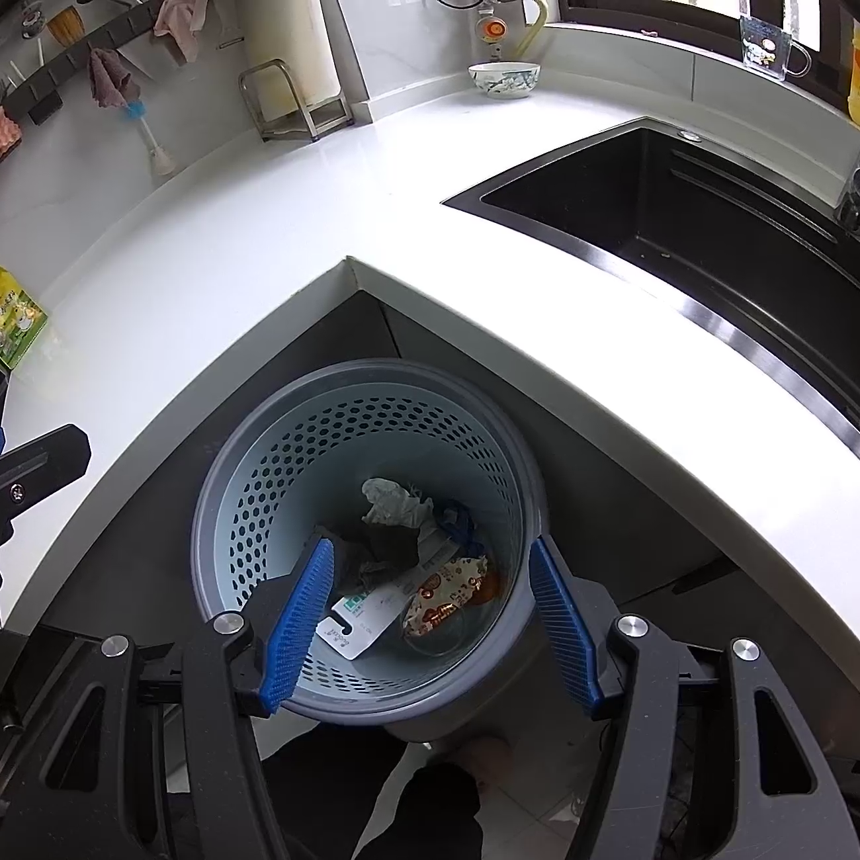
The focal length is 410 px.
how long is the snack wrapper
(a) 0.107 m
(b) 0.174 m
a
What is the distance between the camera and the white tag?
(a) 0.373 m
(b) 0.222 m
a
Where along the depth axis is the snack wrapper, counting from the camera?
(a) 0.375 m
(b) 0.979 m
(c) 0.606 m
a
